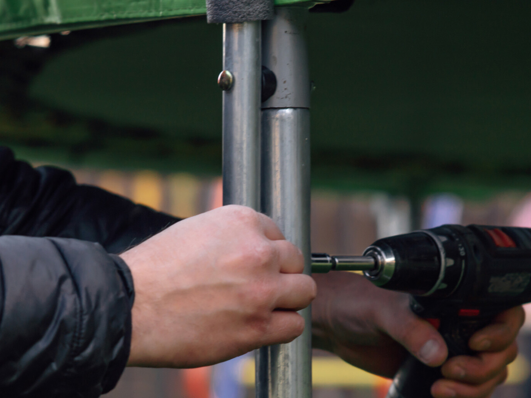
<question>Which is further off, the drill handle grip or the galvanized steel tube located at (x=241, y=114)?</question>
<answer>drill handle grip</answer>
<question>Width across the galvanized steel tube located at (x=241, y=114), please. Give it in m. Digits only.</question>
<answer>0.03</answer>
<question>Work out how far the cordless drill is from the camera's viewpoint. Give it in m. Digits only.</question>
<answer>1.33</answer>
